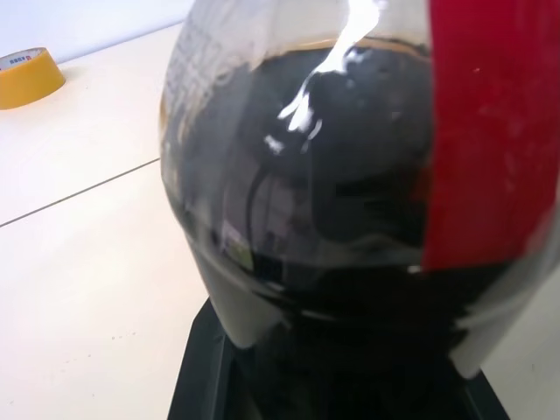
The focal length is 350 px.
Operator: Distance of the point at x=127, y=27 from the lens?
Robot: Roughly 0.501 m from the viewpoint.
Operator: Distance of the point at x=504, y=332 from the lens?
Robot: Roughly 0.097 m from the viewpoint.
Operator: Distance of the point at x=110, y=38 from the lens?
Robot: Roughly 0.500 m from the viewpoint.
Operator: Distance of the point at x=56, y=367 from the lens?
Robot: Roughly 0.138 m from the viewpoint.
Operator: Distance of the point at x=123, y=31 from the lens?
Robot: Roughly 0.502 m from the viewpoint.
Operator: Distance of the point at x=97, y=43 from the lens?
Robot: Roughly 0.497 m from the viewpoint.
